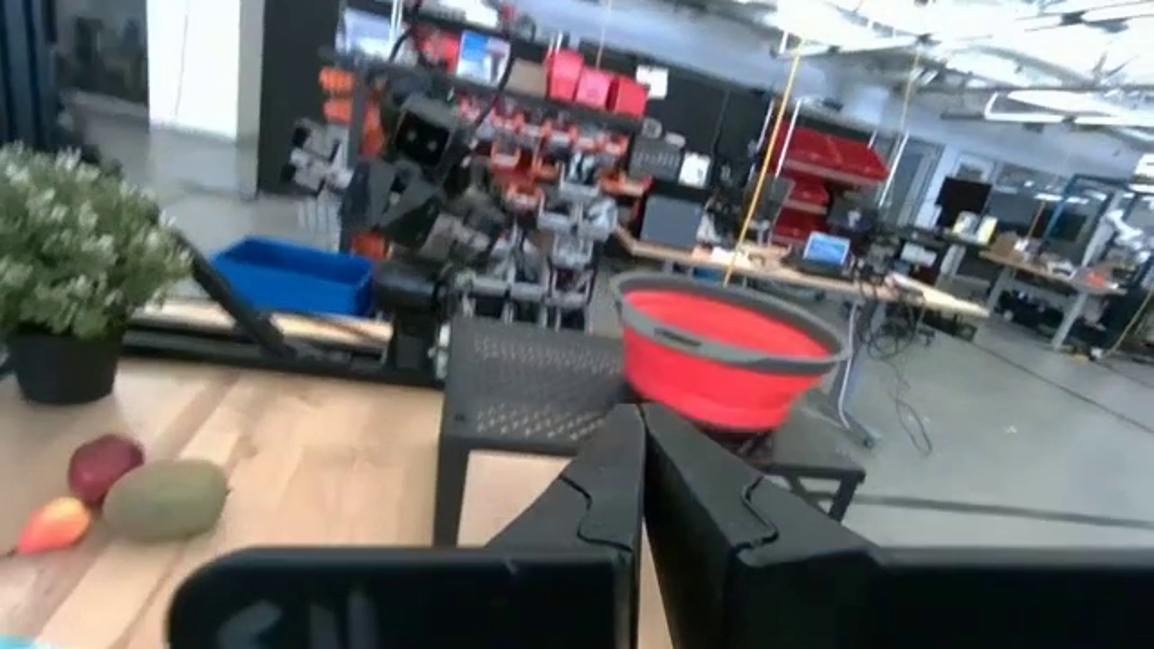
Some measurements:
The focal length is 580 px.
**Question:** Exceeds 1 cm in width: the elongated orange-red toy fruit at pixel (x=58, y=525)?
**Answer:** Yes

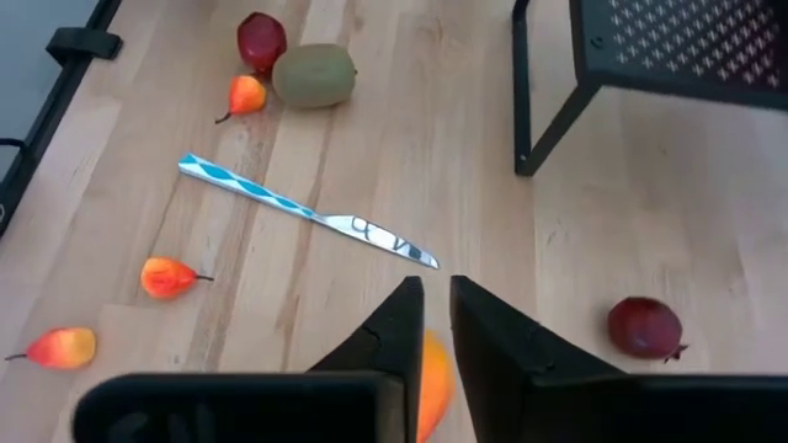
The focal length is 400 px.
**Question:** Exceeds 10 cm in width: the olive-brown oval fruit at pixel (x=313, y=79)?
**Answer:** No

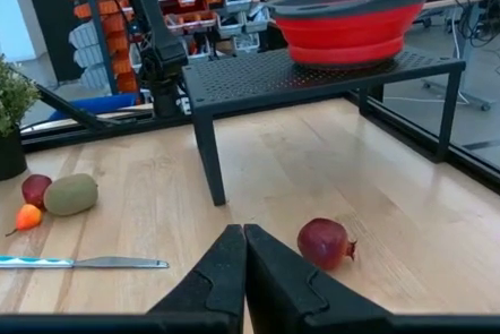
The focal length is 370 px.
**Question:** Exceeds 10 cm in width: the fruit at pixel (x=71, y=193)?
**Answer:** No

